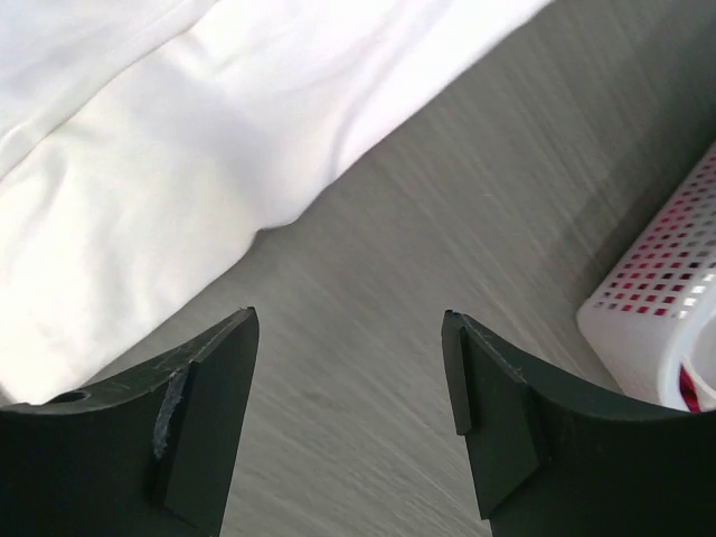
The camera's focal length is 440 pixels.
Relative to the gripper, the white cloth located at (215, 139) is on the left.
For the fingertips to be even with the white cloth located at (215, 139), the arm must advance 11.2 centimeters.
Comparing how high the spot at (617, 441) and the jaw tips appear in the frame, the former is lower.
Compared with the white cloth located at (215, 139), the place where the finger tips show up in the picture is lower.
